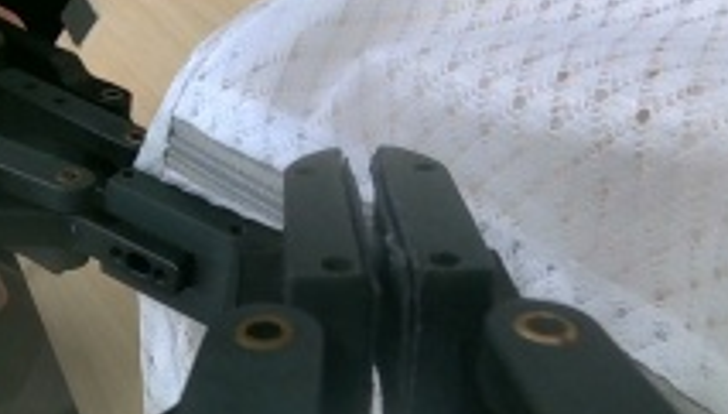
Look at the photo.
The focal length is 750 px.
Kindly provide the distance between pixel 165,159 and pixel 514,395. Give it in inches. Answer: About 2.4 in.
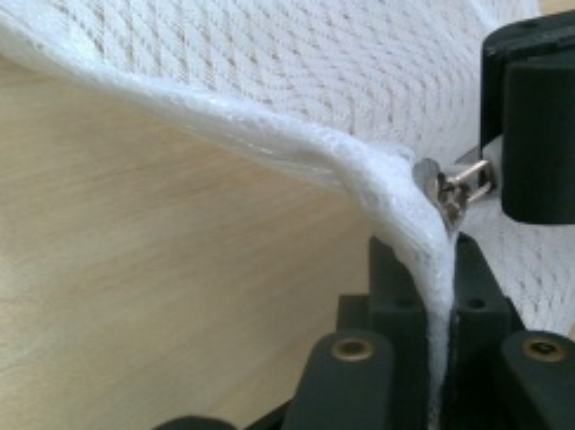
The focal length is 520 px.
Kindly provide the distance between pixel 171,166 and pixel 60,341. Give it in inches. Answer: About 1.9 in.
